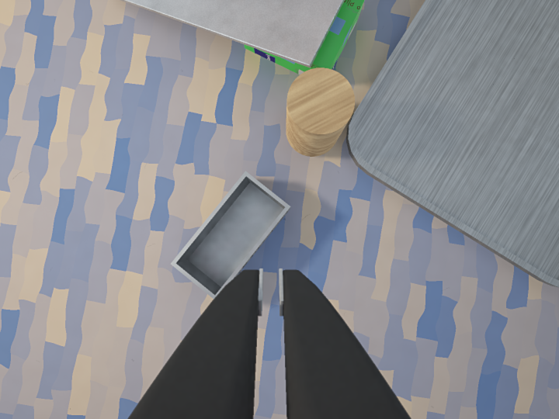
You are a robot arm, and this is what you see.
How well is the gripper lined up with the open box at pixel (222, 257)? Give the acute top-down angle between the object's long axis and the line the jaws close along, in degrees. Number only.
52
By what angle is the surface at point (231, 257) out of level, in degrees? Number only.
0
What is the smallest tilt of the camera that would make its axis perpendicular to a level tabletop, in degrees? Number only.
4
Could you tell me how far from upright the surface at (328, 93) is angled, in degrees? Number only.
90
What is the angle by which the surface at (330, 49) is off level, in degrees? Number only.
0
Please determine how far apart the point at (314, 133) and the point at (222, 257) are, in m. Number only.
0.14
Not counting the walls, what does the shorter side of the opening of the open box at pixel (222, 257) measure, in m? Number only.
0.04
